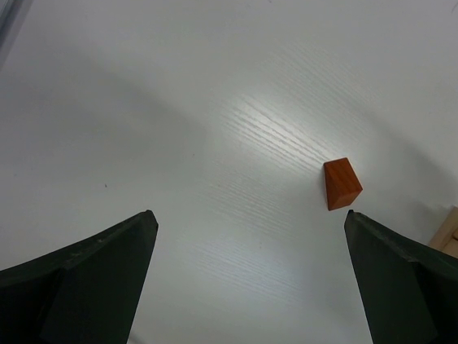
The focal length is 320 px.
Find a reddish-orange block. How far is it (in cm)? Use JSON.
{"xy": [344, 188], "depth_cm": 34.1}
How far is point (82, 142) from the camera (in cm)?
27.7
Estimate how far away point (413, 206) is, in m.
0.405
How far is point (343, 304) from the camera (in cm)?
41.6
